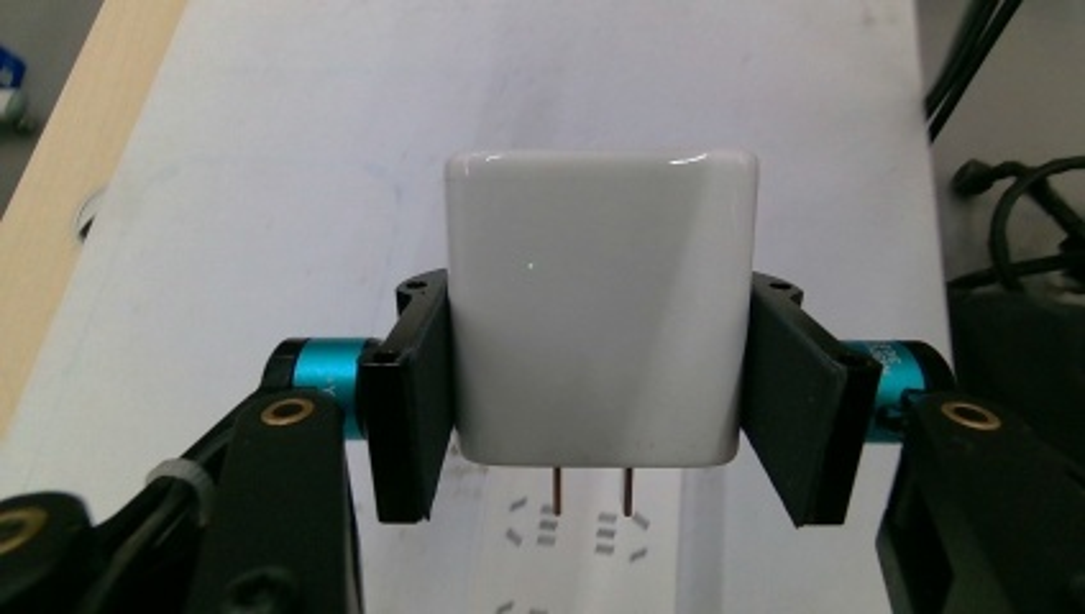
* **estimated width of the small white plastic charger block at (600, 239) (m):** 0.05
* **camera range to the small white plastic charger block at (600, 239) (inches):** 4
